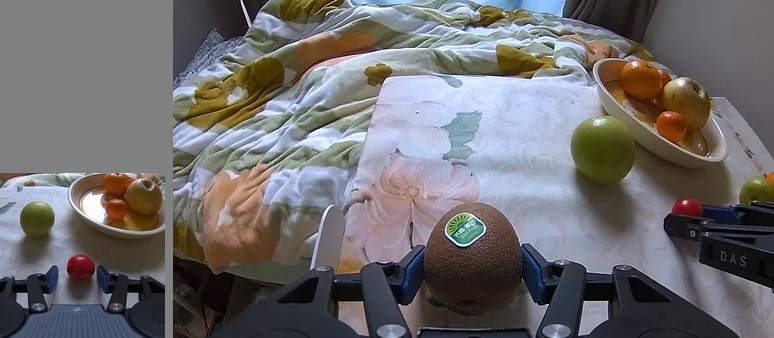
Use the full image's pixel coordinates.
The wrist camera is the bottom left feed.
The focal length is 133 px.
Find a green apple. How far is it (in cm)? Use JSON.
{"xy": [37, 221], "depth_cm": 17.6}
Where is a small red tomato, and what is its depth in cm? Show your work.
Location: (80, 266)
Endpoints: (67, 264), (95, 269)
Size in the image = sqrt((95 - 67)^2 + (269 - 264)^2) = 28 px
True size: about 3.2 cm
Depth = focal length * true size / size in the image = 133 * 3.2 / 28 = 15.2 cm
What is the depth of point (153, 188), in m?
0.187
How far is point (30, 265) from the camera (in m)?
0.170
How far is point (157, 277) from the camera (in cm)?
15.1
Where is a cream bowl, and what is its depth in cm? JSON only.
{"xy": [110, 232], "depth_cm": 17.5}
